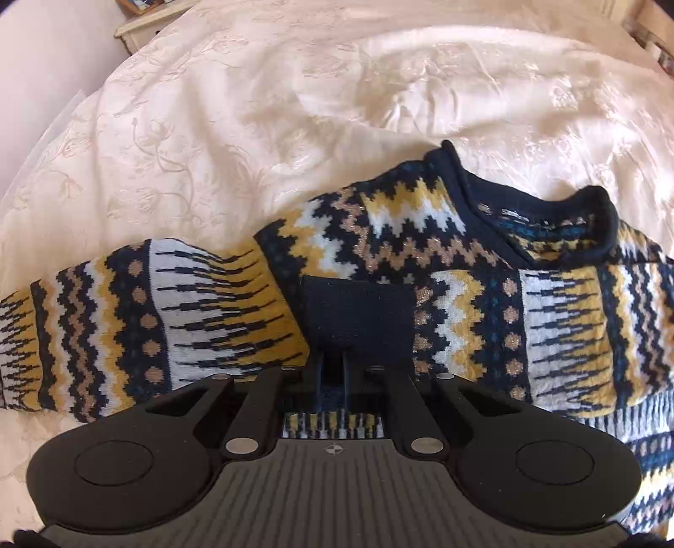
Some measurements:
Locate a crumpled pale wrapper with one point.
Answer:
can't see any crumpled pale wrapper
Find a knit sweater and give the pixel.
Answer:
405,236
